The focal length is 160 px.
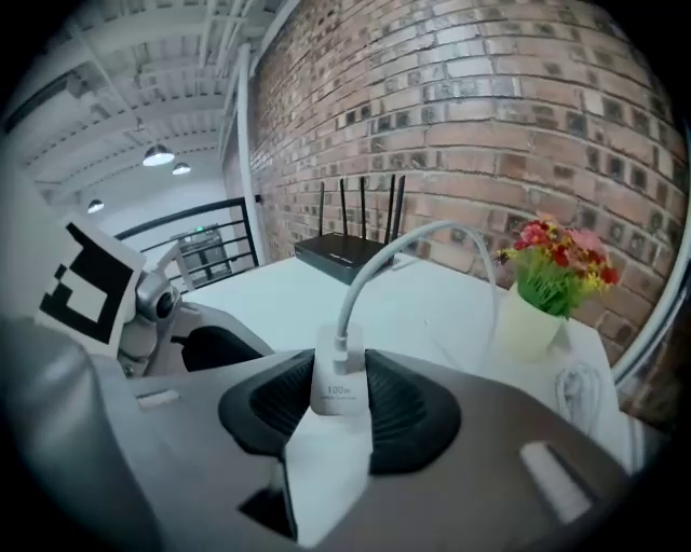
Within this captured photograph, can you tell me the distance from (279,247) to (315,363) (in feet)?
4.736

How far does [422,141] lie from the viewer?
1.056ft

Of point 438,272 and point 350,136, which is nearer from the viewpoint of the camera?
point 438,272

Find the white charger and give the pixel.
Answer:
(339, 389)

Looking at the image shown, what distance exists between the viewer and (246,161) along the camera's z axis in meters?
1.071

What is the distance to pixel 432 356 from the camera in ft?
0.597

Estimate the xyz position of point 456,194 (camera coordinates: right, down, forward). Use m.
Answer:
(0.260, -0.180, 0.317)

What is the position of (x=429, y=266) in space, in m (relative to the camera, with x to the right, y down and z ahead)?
(0.223, -0.012, 0.403)

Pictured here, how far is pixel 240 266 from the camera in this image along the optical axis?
2007mm

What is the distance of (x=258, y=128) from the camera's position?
1043 millimetres

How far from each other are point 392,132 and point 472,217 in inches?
12.44

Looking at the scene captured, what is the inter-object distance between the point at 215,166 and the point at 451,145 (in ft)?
17.964

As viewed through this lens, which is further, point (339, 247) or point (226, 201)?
point (226, 201)

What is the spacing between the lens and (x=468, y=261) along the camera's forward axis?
34.6 cm

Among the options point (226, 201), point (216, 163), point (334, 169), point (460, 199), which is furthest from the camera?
point (216, 163)

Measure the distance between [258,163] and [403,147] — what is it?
1452 mm

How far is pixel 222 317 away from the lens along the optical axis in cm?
12.1

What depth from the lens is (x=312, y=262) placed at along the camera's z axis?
412 mm
